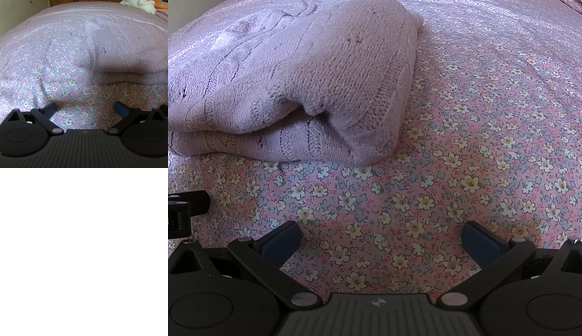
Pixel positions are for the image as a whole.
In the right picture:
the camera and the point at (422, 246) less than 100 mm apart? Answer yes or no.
no
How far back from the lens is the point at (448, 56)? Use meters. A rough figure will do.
approx. 0.24 m
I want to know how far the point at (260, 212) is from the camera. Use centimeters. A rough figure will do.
approx. 16 cm
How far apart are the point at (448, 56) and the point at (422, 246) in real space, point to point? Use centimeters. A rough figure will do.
approx. 20 cm
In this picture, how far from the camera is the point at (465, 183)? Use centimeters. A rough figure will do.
approx. 16 cm
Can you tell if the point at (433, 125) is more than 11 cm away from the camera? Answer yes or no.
yes
